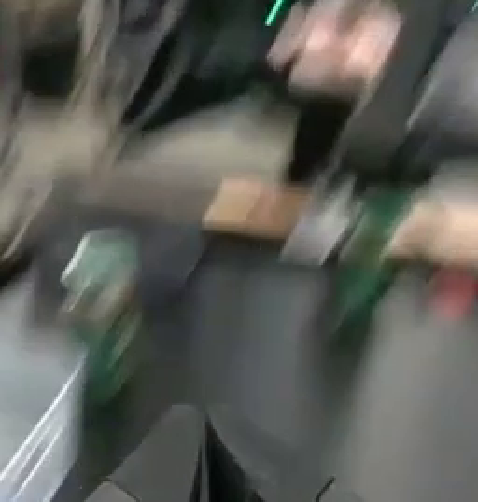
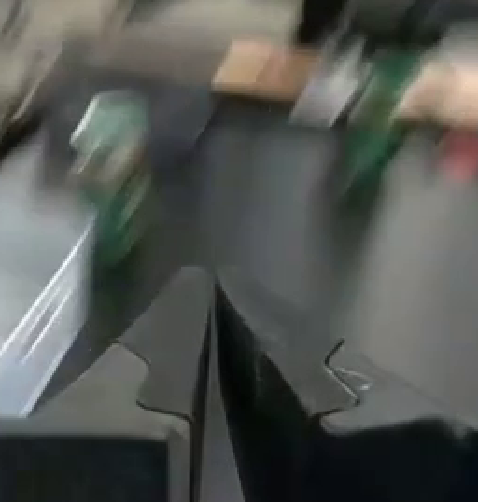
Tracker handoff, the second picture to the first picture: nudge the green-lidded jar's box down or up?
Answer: down
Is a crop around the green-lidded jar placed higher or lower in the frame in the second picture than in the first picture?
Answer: higher
